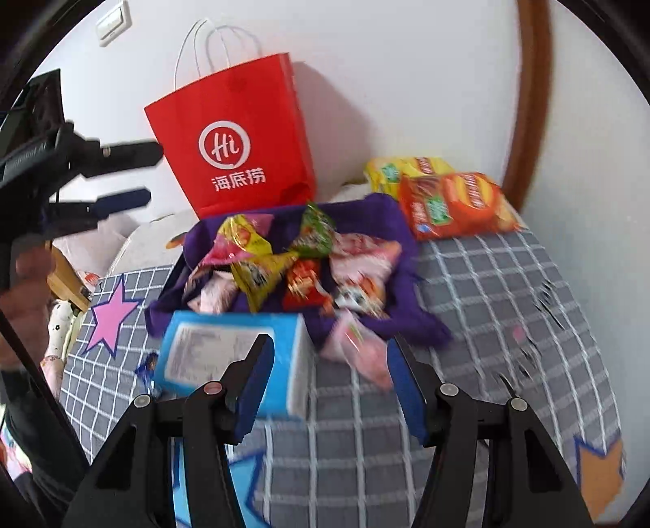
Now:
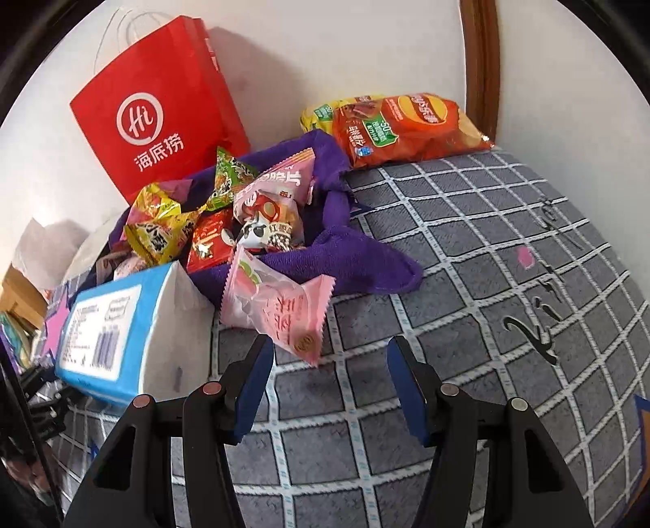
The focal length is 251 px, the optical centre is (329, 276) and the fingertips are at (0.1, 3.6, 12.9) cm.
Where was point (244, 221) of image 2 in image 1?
[342, 284]
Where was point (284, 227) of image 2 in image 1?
[377, 301]
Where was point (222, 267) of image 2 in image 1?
[330, 320]
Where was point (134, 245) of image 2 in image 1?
[236, 279]
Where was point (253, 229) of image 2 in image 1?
[354, 297]
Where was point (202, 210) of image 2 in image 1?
[294, 255]
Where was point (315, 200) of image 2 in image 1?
[391, 277]
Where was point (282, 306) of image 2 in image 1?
[375, 355]
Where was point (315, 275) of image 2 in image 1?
[392, 336]
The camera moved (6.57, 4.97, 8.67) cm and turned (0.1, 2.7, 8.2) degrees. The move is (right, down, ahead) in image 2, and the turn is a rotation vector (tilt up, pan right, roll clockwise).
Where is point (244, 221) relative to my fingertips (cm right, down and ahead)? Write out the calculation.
Same point in image 1: (342, 284)
Lens distortion: small
With the camera's turn undone = (342, 284) rotated by (-0.1, -2.7, -8.2) degrees = (331, 283)
Shift in x = 331 - 244 = 87 px
Pixels from centre = 331 - 329 = 2 px
Depth = (focal length · move right - pixels from centre · move ahead) / shift = (251 · 6.57 - 2 · 8.67) / 87 = (1649.07 - 17.34) / 87 = 1631.73 / 87 = 18.8 cm
Right of the camera ≈ -6.7 cm
Down from the camera ≈ -4.3 cm
From the fingertips = (right, down, depth) - fingertips = (-6.7, -4.3, 18.8) - (0.1, 3.6, 12.9) = (-6.8, -7.9, 5.9) cm
Between the fingers? no
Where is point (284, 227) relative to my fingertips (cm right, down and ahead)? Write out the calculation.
Same point in image 1: (377, 301)
Lens distortion: small
With the camera's turn undone = (377, 301) rotated by (-0.1, -2.7, -8.2) degrees = (368, 295)
Shift in x = 368 - 284 = 84 px
Pixels from centre = 368 - 329 = 39 px
Depth = (focal length · move right - pixels from centre · move ahead) / shift = (251 · 6.57 - 39 · 8.67) / 84 = (1649.07 - 338.13) / 84 = 1310.94 / 84 = 15.6 cm
Right of the camera = (x - centre x) · depth / focal length = (284 - 329) · 15.6 / 251 = -2.8 cm
Down from the camera = (y - centre y) · depth / focal length = (227 - 276) · 15.6 / 251 = -3.0 cm
From the fingertips = (right, down, depth) - fingertips = (-2.8, -3.0, 15.6) - (0.1, 3.6, 12.9) = (-2.9, -6.6, 2.7) cm
Between the fingers? no
